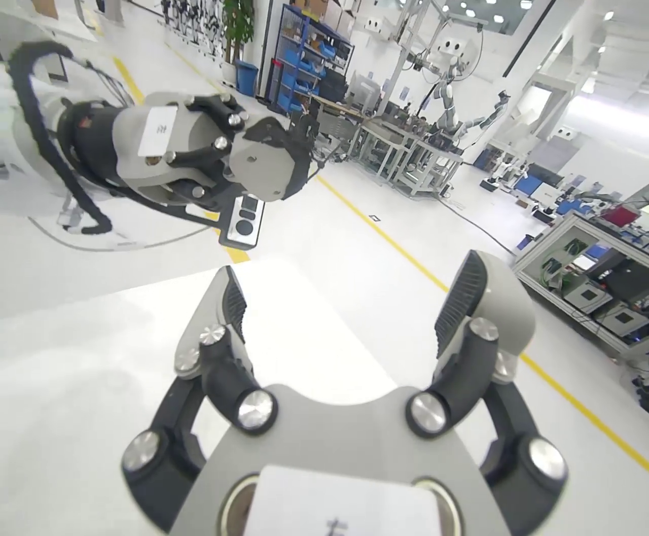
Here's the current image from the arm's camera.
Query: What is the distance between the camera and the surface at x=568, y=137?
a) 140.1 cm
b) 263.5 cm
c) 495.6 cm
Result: c
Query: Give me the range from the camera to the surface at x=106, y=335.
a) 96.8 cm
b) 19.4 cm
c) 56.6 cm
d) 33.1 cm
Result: d
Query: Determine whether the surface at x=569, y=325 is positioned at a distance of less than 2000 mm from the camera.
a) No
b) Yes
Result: a
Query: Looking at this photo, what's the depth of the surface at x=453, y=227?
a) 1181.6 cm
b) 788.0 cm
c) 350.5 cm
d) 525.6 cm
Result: c
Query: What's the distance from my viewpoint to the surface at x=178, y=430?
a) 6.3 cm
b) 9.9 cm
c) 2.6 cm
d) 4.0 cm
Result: a
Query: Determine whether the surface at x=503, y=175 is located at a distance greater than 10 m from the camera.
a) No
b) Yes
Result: a
